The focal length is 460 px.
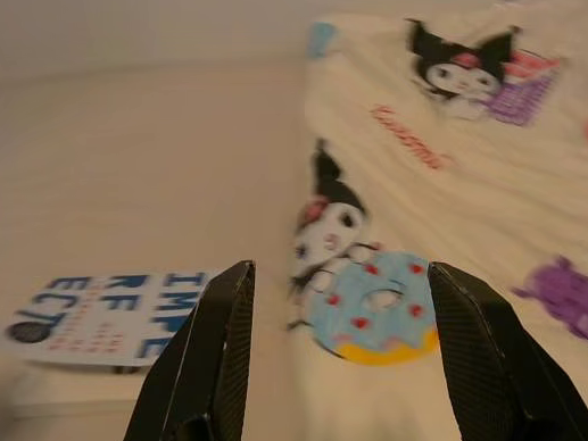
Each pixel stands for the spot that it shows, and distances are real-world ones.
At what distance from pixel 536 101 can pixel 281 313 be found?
495 mm

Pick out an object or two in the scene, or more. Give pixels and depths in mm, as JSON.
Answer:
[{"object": "card", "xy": [112, 316], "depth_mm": 485}, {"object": "printed blue doughnut", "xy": [378, 318], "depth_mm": 438}]

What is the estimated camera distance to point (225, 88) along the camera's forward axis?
839 millimetres

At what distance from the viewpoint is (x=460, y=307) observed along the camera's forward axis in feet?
0.30

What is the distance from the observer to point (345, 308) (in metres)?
0.44

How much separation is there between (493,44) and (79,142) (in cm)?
72.6

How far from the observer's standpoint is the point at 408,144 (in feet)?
2.04

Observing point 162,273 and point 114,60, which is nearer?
point 162,273

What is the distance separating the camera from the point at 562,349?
423mm

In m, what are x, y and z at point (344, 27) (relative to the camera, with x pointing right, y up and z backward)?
(0.091, 0.348, -0.825)

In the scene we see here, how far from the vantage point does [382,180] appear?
564 mm

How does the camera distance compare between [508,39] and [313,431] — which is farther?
[508,39]

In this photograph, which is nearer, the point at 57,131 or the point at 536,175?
the point at 536,175

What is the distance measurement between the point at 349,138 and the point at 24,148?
0.57m

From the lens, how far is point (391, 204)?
0.54 meters

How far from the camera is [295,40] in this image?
903mm

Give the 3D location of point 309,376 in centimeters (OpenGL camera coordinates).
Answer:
(1.5, -13.9, -41.1)

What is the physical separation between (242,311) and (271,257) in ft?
1.50
